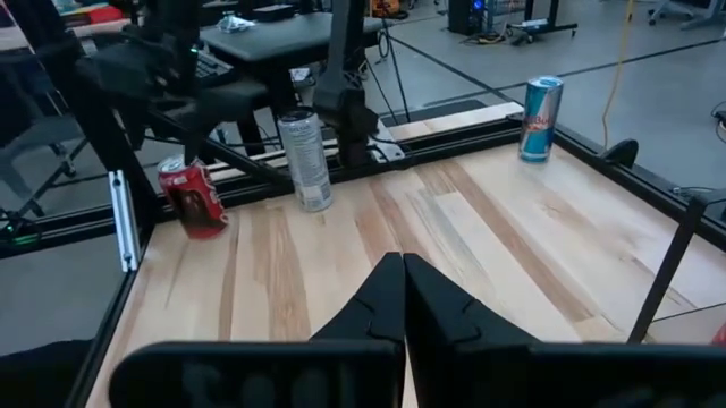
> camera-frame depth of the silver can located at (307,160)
538 mm
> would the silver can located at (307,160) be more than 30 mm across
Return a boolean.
true
